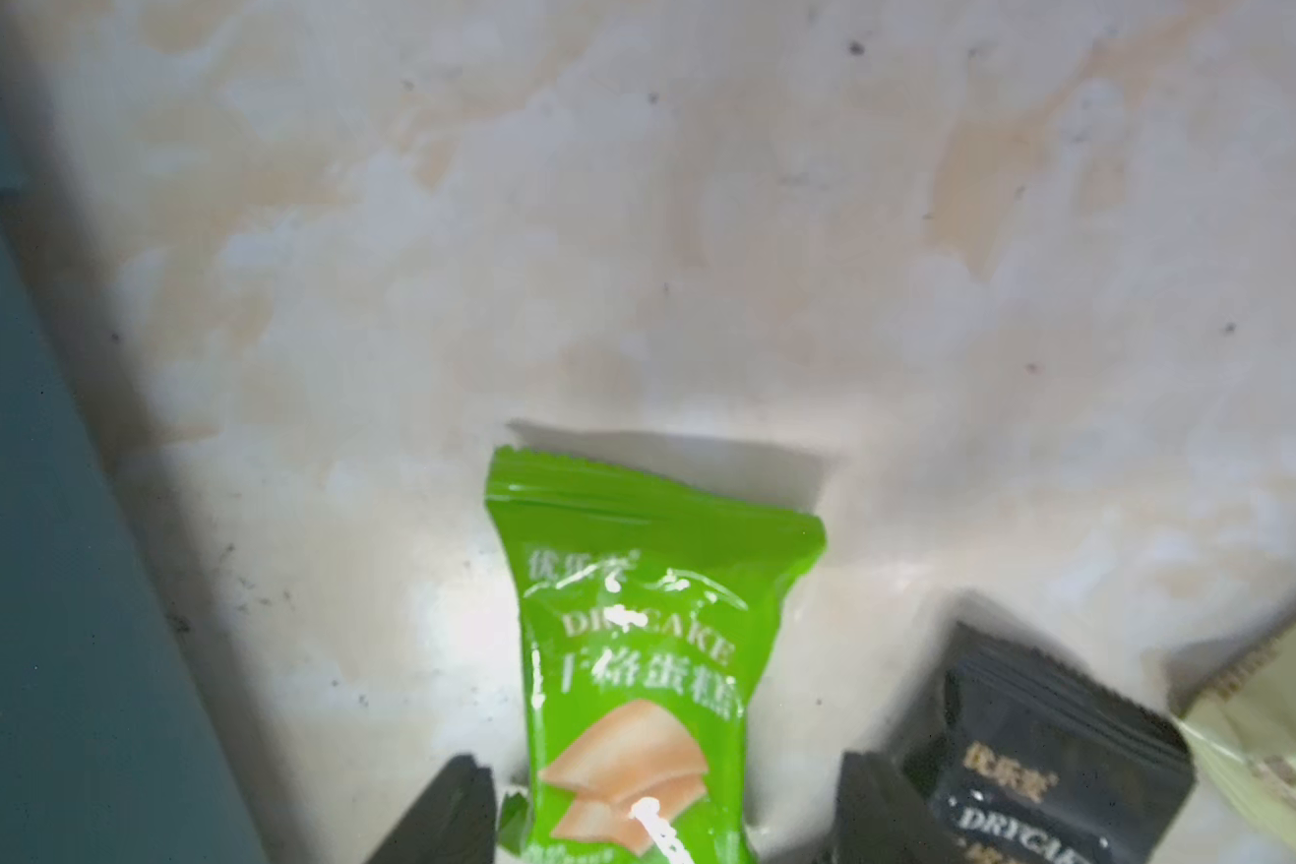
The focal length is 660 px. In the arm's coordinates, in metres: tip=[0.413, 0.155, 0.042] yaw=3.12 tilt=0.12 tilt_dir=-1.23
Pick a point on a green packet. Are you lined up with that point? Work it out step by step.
Green packet: pixel (639, 644)
Going straight down, the gripper lands at: (707, 674)
Gap right in the image ≈ -0.011 m
Gap up in the image ≈ 0.005 m
Image right, in the arm's axes = (cos(yaw), sin(yaw)) = (cos(3.12), sin(3.12)) = (-1.000, 0.022)
Image up, in the arm's axes = (-sin(yaw), cos(yaw)) = (-0.022, -1.000)
Move = gap right × image right + gap up × image up = -0.011 × (-1.000, 0.022) + 0.005 × (-0.022, -1.000) = (0.011, -0.005) m
Target = tip + move = (0.413, 0.155) + (0.011, -0.005) = (0.424, 0.150) m
Length of the move = √(0.011² + (-0.005)²) = 0.012 m
Lined up (within 0.02 m)? 0.012 < 0.02, so yes
